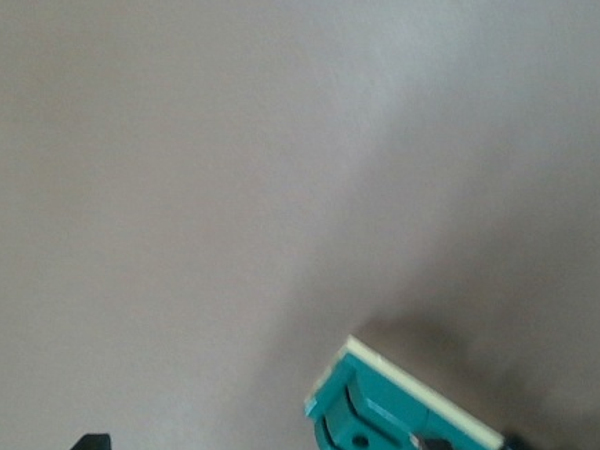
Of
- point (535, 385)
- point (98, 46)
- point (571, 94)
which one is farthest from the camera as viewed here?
point (98, 46)

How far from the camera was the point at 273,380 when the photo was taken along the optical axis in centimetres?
30.7

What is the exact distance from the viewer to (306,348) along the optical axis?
299 millimetres

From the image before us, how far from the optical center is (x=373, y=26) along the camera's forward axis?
0.263 m

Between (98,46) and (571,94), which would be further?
(98,46)

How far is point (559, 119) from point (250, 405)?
22.7 centimetres

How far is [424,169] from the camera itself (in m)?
0.267

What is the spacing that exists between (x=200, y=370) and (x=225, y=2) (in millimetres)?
207

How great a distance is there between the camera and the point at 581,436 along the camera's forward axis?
0.883 feet

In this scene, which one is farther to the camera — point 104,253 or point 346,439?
point 104,253

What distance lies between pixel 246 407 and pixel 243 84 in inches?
7.30

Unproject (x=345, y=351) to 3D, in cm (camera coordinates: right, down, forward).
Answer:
(2.4, 6.8, 28.2)

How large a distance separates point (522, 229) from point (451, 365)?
0.080m

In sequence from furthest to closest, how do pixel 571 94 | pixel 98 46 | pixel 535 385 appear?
pixel 98 46 → pixel 535 385 → pixel 571 94

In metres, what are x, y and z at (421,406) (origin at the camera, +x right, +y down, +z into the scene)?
(0.062, 0.093, 0.266)

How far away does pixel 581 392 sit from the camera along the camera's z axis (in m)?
0.265

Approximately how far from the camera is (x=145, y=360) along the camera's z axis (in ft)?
1.073

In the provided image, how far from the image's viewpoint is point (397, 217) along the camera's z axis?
27.4 cm

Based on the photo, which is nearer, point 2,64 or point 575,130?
point 575,130

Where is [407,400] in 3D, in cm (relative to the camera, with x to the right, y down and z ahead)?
(5.4, 8.9, 26.3)

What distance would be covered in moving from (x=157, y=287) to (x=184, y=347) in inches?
1.54

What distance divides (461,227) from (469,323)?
0.168ft

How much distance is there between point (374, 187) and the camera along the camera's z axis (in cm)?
27.4
